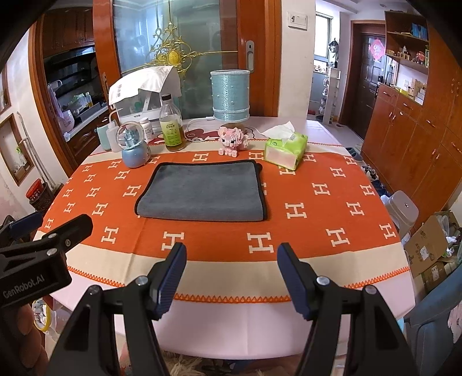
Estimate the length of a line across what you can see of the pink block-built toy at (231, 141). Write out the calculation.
Real span: about 8.7 cm
Edges: (220, 141), (248, 143)
Span in pixels = sqrt((248 - 220)^2 + (143 - 141)^2) = 28 px
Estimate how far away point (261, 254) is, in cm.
31.7
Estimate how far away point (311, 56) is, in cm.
54.9
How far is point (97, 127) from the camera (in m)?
0.569
